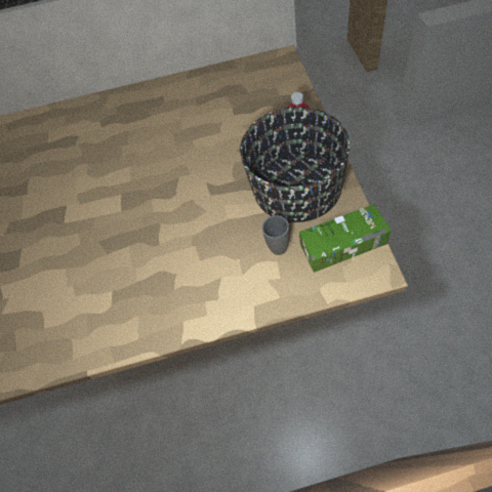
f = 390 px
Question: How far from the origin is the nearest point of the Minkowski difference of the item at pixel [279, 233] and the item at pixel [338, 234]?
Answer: About 22 millimetres.

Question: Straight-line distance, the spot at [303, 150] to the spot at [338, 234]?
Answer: About 323 millimetres.

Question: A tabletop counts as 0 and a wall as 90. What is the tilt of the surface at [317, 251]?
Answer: About 1°.

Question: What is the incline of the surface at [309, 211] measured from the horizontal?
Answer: About 86°.

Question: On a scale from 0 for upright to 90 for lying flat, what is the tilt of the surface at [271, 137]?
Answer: About 4°.

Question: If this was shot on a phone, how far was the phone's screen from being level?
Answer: About 32°.

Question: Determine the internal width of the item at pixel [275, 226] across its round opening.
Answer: About 54 millimetres.

